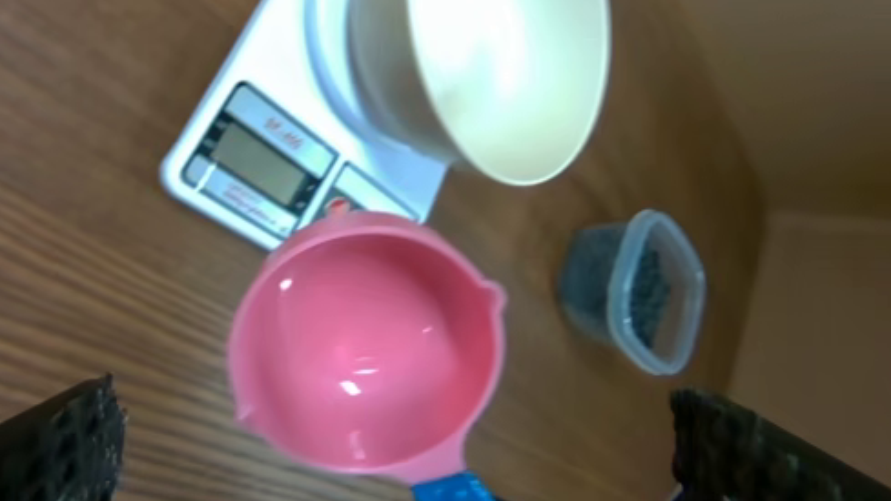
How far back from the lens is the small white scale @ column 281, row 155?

29.6 centimetres

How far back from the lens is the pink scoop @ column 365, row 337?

18.2 centimetres

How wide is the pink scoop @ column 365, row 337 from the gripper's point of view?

7.5 centimetres

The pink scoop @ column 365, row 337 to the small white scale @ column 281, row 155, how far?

14.2 centimetres

